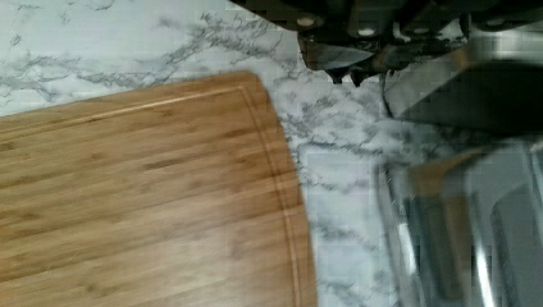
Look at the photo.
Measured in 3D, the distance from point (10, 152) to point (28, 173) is 2.8 cm.
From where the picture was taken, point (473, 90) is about 35.4 cm away.
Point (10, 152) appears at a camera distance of 39.3 cm.
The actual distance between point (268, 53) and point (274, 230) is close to 20.4 cm.
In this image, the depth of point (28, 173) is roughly 39.1 cm.
